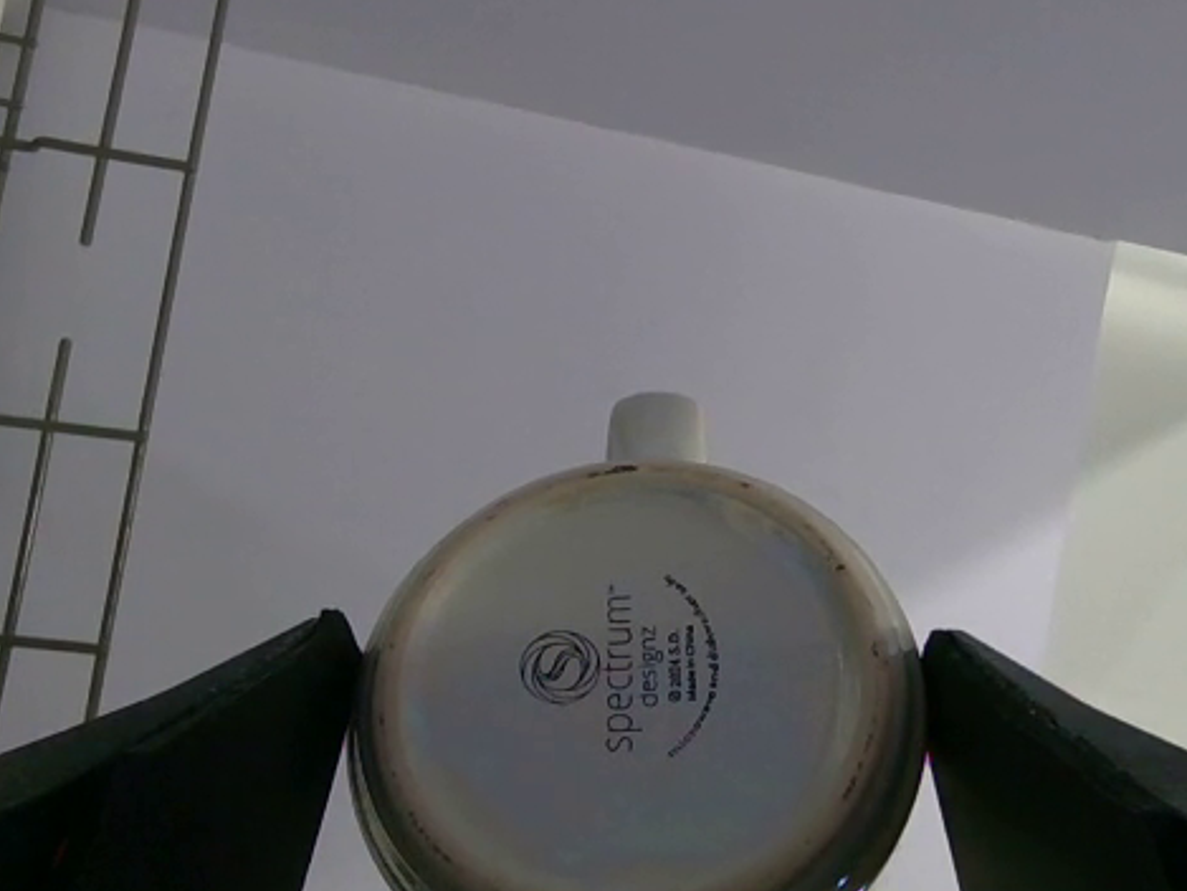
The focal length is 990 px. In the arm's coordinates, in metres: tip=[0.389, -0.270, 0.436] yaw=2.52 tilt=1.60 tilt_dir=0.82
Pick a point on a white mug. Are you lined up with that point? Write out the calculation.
White mug: pixel (639, 735)
Spot straight below the gripper: (481, 626)
Error right in the image ≈ 0.009 m
Error up in the image ≈ 0.018 m, after correcting for the viewing angle (in raw pixels, the point is below the landing spot)
Image right, in the arm's axes = (cos(yaw), sin(yaw)) = (cos(2.52), sin(2.52)) = (-0.813, 0.582)
Image up, in the arm's axes = (-sin(yaw), cos(yaw)) = (-0.582, -0.813)
Move = error right × image right + error up × image up = 0.009 × (-0.813, 0.582) + 0.018 × (-0.582, -0.813) = (-0.018, -0.009) m
Goal = tip + move = (0.389, -0.270) + (-0.018, -0.009) = (0.371, -0.279) m
Distance to move = √((-0.018)² + (-0.009)²) = 0.02012 m
Lined up (within 0.02 m)? 0.02012 ≥ 0.02, so no
